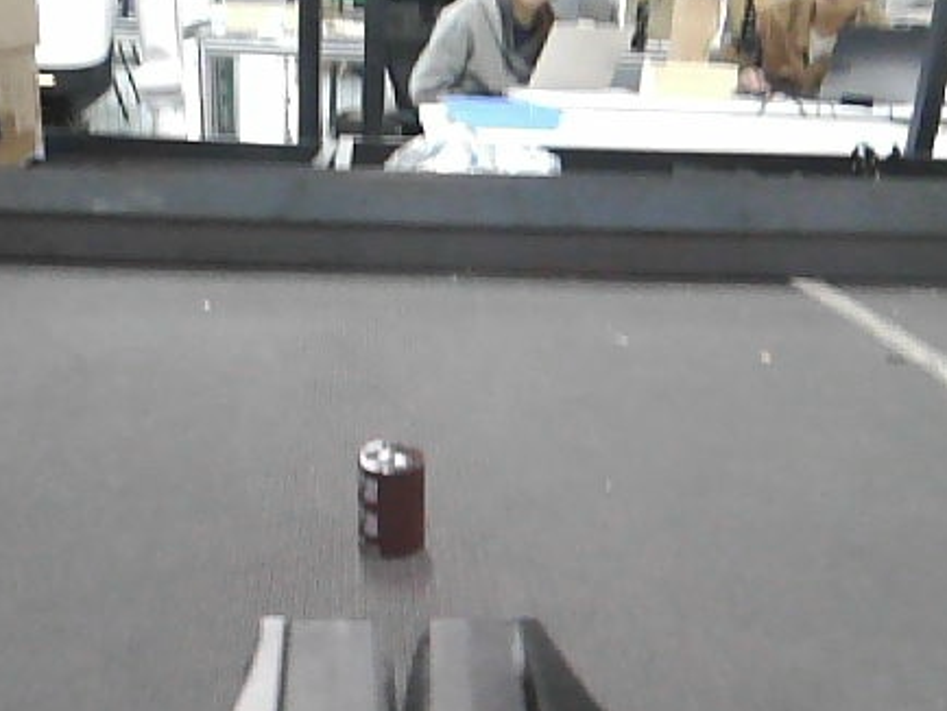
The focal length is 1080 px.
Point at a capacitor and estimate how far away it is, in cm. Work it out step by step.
Location: (391, 498)
Edges: (391, 443), (391, 557)
Apparent size = 557 − 443 = 114 px
Real size ≈ 4.8 cm
Depth = focal length × real size / apparent size = 1080 × 4.8 / 114 = 45.5 cm
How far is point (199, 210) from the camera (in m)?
0.871
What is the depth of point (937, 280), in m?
0.943
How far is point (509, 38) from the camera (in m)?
2.827
